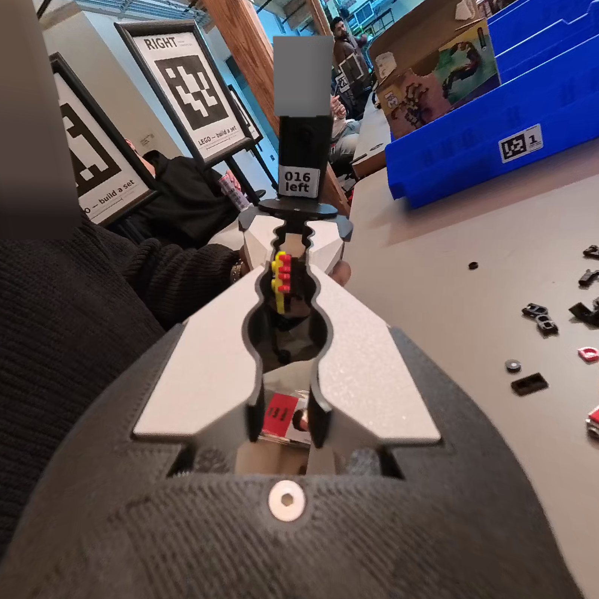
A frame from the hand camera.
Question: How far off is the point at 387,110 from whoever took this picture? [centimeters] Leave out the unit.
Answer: 45.0

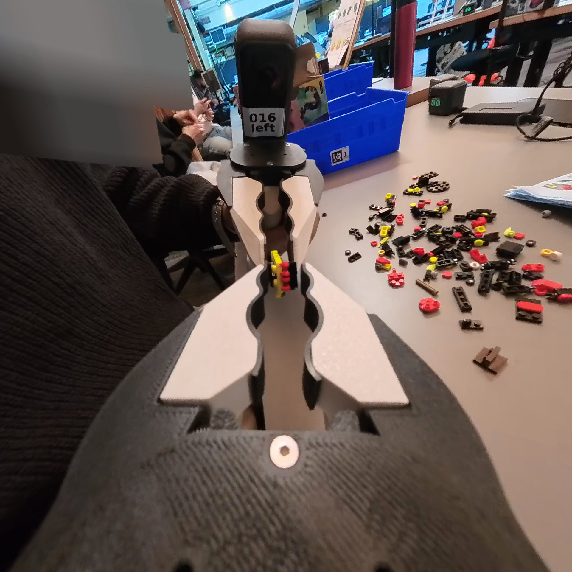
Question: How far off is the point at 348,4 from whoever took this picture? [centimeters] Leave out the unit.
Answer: 101.2

